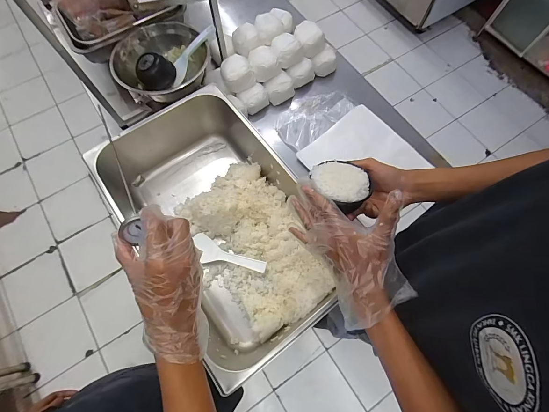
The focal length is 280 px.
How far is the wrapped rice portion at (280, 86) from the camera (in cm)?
76.8
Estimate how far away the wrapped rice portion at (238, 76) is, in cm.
73.9
